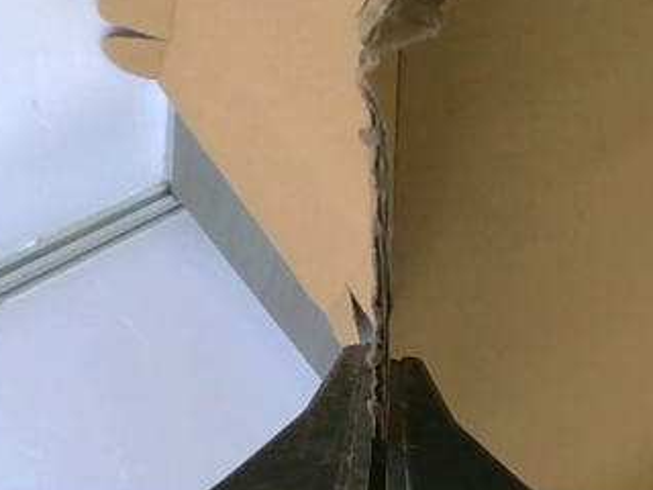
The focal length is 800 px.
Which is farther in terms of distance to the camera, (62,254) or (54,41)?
(62,254)

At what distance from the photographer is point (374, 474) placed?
0.318 feet

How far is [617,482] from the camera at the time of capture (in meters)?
0.328

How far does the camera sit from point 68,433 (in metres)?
0.774

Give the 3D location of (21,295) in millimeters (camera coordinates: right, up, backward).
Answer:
(-307, -51, -834)

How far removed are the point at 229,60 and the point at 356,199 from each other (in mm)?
148

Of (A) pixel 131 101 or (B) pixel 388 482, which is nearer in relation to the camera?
(B) pixel 388 482

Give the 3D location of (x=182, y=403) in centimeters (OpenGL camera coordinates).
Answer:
(-14.3, -15.9, -81.0)

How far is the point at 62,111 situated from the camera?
714mm

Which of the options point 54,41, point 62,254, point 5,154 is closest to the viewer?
point 54,41

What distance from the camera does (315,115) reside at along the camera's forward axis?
0.551 m

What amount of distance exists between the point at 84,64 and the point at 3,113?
7.6cm

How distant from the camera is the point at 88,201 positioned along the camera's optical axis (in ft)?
2.784

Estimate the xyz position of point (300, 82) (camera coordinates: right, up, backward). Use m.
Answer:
(-0.016, 0.109, -0.548)

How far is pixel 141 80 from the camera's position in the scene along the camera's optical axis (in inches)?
29.48

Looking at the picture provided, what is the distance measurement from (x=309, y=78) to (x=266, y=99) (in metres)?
0.065

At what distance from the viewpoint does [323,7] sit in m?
0.488

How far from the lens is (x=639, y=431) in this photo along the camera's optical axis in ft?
1.042

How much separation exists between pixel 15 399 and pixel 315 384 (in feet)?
0.957

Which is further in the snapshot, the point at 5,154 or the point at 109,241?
the point at 109,241

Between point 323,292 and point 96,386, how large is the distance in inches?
10.95

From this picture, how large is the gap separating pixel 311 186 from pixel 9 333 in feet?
1.272

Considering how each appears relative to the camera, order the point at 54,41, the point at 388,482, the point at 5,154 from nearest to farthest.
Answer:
the point at 388,482 → the point at 54,41 → the point at 5,154
